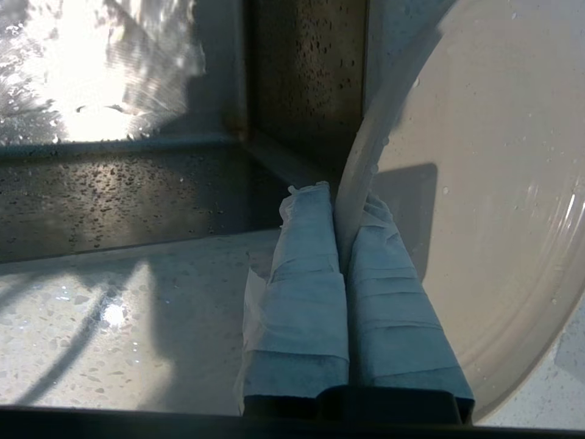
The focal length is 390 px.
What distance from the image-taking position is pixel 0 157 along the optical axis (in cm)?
31.4

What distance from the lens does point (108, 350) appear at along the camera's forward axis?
0.17 meters

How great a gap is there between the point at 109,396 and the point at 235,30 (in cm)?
30.2

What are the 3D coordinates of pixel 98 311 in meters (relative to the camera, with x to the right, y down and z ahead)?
(-0.083, 0.039, 0.169)

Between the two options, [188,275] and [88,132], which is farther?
[88,132]

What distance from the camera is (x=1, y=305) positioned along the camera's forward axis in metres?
0.15

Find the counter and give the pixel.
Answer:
(60, 317)

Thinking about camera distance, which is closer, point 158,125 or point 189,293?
point 189,293

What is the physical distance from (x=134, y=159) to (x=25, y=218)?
0.12m

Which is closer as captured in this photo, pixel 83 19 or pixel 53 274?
pixel 53 274

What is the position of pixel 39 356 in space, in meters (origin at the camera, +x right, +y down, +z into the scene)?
(-0.107, 0.058, 0.166)

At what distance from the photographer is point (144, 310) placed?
0.577 ft

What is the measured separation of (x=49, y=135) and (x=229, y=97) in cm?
15.2

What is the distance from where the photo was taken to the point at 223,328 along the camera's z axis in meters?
0.19

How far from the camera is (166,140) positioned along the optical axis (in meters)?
0.35

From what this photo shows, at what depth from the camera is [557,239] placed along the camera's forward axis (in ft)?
0.70

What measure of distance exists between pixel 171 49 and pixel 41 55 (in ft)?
0.33

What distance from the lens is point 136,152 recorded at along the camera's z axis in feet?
1.10

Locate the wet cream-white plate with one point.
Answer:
(516,171)
